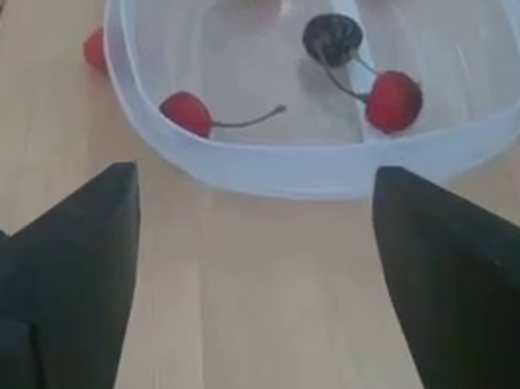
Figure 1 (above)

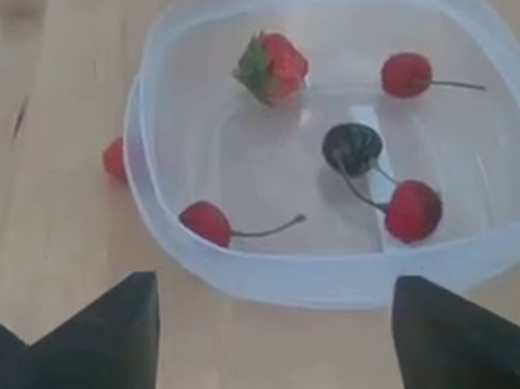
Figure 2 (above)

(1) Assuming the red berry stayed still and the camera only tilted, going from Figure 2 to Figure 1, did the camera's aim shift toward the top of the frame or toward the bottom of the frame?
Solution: toward the bottom of the frame
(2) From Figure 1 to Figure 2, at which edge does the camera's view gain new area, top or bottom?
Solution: top
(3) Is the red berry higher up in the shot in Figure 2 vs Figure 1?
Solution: no
